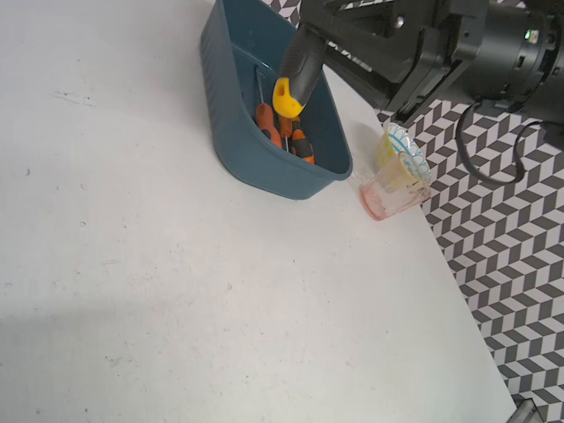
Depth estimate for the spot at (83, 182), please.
263 mm

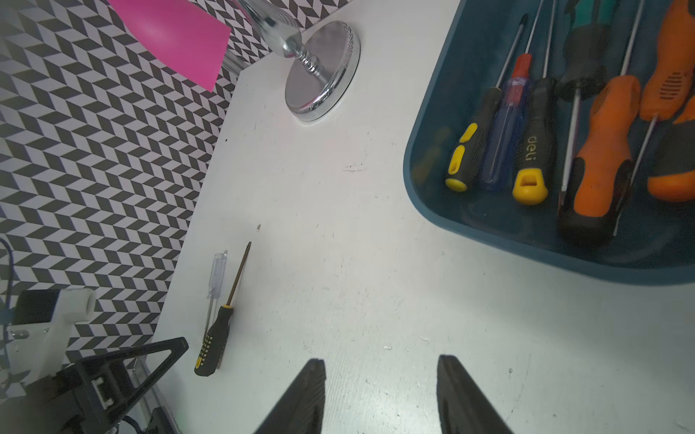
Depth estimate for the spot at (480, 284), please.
180 mm

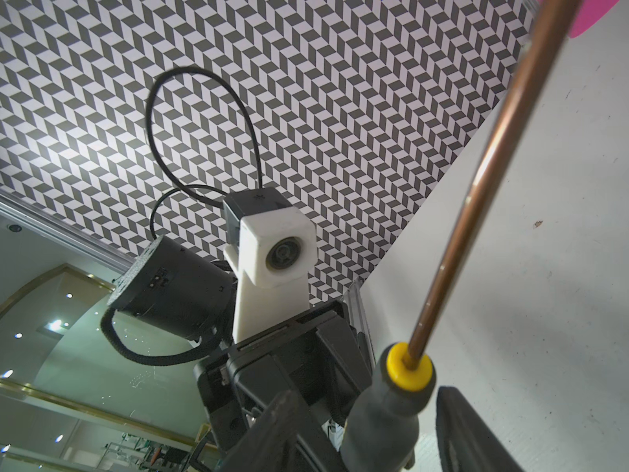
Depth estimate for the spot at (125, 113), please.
574 mm

